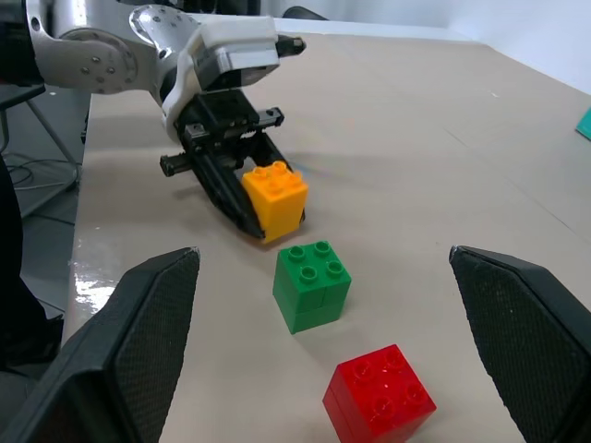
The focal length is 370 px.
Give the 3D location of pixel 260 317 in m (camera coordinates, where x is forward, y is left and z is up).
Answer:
(0.212, 0.017, -0.056)

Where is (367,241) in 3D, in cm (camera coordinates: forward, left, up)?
(26.4, -5.6, -1.5)

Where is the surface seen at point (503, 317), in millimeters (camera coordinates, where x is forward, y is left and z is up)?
(78, -46, -21)

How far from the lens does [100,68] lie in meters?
0.24

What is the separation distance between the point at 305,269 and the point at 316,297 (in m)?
0.02

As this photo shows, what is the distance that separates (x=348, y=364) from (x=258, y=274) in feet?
0.32

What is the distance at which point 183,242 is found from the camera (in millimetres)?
247

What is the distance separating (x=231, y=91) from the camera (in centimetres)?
24.5

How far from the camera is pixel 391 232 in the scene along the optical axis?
0.27 meters

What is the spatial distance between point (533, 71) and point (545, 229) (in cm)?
50.5

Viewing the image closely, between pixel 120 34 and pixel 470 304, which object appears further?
pixel 120 34

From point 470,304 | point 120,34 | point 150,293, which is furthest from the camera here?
point 120,34

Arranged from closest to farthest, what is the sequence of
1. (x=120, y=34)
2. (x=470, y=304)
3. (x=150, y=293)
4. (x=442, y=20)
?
(x=150, y=293) < (x=470, y=304) < (x=120, y=34) < (x=442, y=20)

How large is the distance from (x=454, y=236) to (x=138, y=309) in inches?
10.36

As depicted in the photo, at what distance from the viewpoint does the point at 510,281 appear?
76 millimetres

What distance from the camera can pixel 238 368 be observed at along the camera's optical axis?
0.617 feet

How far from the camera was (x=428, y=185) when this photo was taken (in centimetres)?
32.7

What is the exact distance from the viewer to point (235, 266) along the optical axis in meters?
0.24

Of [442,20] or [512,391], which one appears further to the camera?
[442,20]

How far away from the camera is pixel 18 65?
22.5 cm

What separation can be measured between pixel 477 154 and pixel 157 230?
0.33 m

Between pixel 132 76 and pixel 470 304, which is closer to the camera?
pixel 470 304
